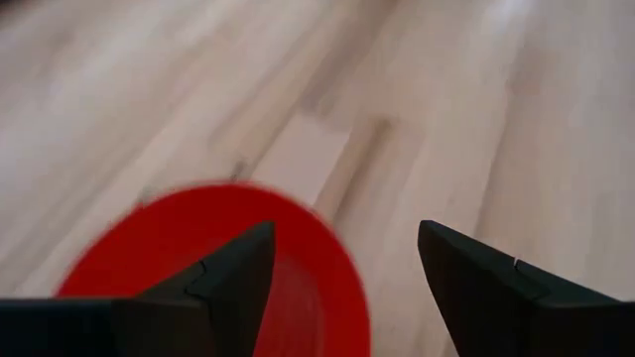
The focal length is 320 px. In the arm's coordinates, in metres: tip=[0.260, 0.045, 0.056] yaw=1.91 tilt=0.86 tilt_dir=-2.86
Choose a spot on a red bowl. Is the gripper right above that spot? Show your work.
Red bowl: at (299, 323)
Going straight down, the gripper lands at: (332, 279)
Error right in the picture ≈ -0.017 m
Error up in the picture ≈ -0.021 m
Picture right, in the arm's axes = (cos(yaw), sin(yaw)) = (cos(1.91), sin(1.91)) = (-0.333, 0.943)
Picture up, in the arm's axes = (-sin(yaw), cos(yaw)) = (-0.943, -0.333)
Move = error right × picture right + error up × picture up = -0.017 × (-0.333, 0.943) + (-0.021) × (-0.943, -0.333) = (0.025, -0.009) m
Goal = tip + move = (0.260, 0.045) + (0.025, -0.009) = (0.285, 0.036) m
Distance to move = √(0.025² + (-0.009)²) = 0.027 m
Lined up (within 0.02 m)? 0.027 ≥ 0.02, so no
